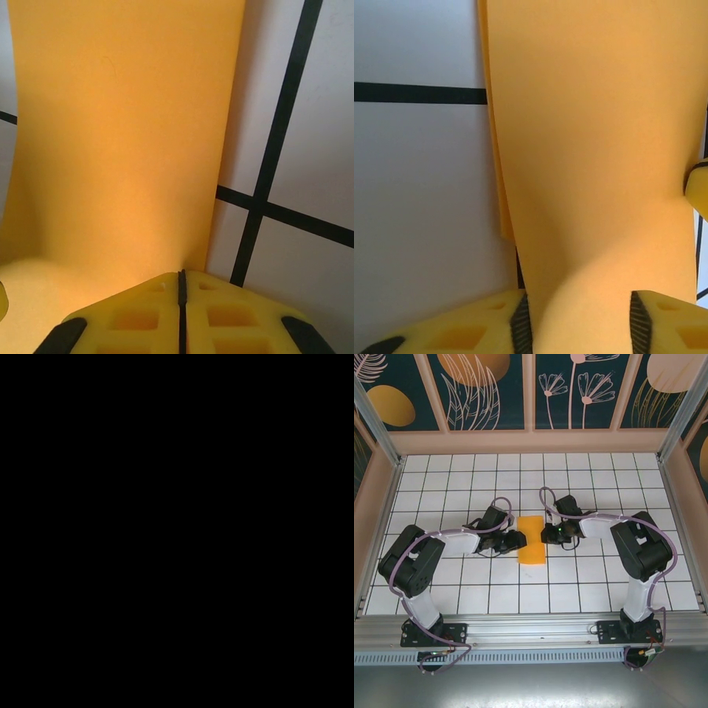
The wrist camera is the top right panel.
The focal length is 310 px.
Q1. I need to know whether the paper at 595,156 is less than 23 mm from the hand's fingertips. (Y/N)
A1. N

